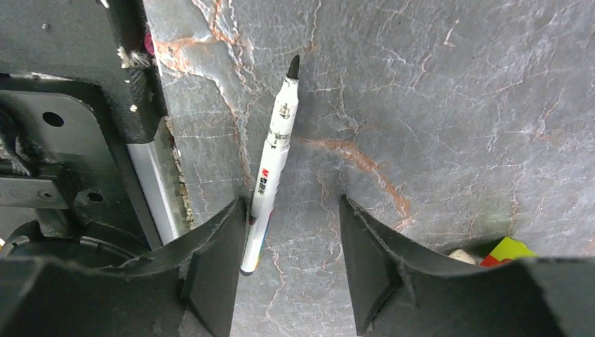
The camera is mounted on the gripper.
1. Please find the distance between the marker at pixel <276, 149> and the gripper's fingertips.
Approximately 3.8 centimetres.
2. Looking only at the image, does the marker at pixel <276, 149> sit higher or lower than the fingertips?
Higher.
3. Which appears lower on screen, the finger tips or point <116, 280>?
Point <116, 280>.
